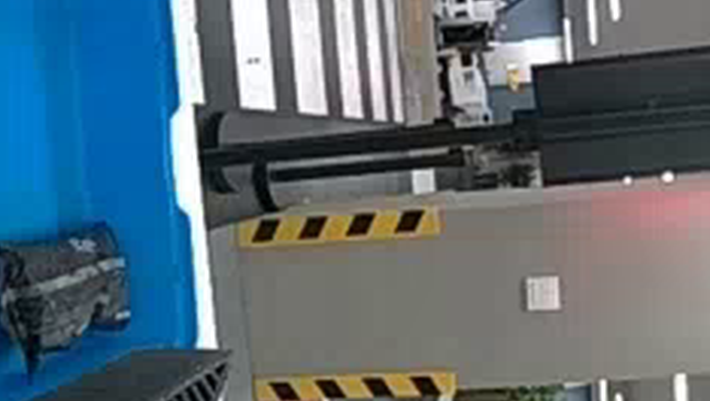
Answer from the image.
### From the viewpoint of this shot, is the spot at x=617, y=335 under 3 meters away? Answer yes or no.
yes

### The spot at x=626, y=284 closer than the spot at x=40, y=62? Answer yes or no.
no

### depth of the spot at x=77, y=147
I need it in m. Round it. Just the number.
0.6

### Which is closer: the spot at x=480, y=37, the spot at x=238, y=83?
spot at x=238, y=83

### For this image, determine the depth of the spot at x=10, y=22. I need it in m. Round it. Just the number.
0.5

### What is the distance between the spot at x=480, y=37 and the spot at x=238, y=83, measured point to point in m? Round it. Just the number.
8.5

